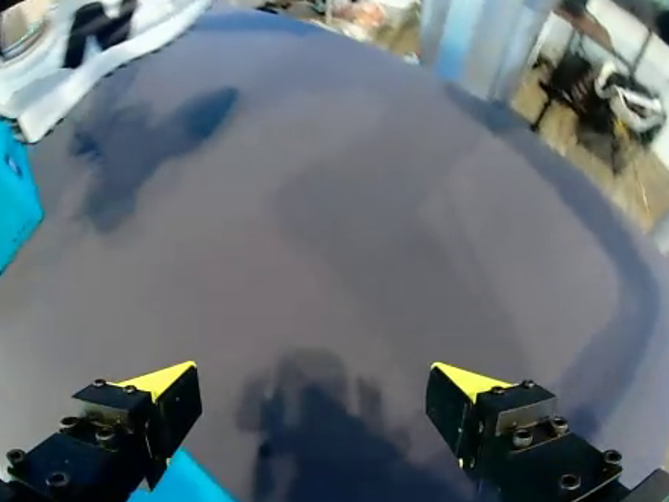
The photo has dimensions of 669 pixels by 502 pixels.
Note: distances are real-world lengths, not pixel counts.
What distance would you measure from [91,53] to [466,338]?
1.528 feet

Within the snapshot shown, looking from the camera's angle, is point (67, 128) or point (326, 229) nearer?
point (326, 229)

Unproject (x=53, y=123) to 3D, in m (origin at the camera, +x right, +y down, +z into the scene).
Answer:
(-0.269, -0.124, 0.202)

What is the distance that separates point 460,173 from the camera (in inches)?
15.24

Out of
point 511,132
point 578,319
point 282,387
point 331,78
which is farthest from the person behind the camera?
point 331,78

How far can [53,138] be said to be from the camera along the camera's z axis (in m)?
0.437

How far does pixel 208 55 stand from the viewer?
0.521m

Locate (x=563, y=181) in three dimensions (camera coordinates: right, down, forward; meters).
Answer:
(0.353, -0.104, 0.392)

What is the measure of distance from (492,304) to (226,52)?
0.625m

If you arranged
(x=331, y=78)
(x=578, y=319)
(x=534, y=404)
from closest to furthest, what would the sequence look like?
(x=534, y=404), (x=578, y=319), (x=331, y=78)

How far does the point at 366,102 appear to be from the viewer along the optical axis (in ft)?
1.460

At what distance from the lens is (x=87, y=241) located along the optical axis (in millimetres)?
337

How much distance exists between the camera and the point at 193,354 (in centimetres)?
28.5

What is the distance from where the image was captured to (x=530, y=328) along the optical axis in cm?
30.1

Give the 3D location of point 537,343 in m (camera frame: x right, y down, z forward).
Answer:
(0.226, 0.102, 0.293)

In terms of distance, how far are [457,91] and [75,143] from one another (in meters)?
0.692

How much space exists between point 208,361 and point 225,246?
126mm

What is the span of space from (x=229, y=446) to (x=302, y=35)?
2.264ft

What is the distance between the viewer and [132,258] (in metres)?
0.328

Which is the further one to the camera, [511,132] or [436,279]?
[511,132]

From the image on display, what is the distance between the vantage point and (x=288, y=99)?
1.467 feet

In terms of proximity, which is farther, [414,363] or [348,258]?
[348,258]

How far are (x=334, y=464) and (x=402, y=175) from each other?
0.329m
